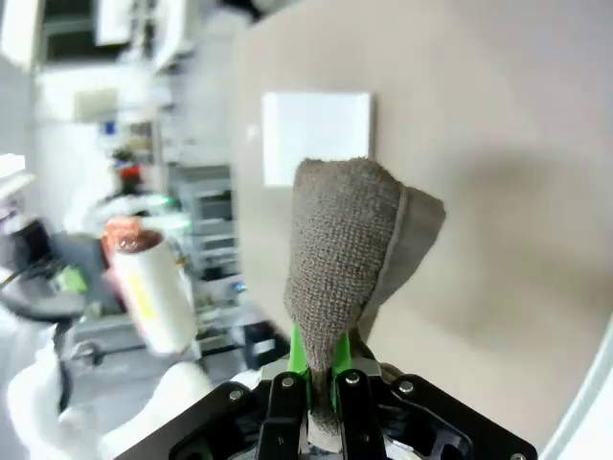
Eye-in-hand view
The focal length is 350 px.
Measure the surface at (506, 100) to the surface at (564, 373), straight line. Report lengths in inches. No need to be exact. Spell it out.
nine inches
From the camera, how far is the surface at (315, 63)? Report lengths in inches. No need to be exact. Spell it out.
eighteen inches
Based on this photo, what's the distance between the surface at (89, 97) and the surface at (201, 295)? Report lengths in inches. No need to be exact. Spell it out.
one hundred twenty-eight inches
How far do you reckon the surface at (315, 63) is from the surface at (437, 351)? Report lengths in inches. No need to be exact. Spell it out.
sixteen inches
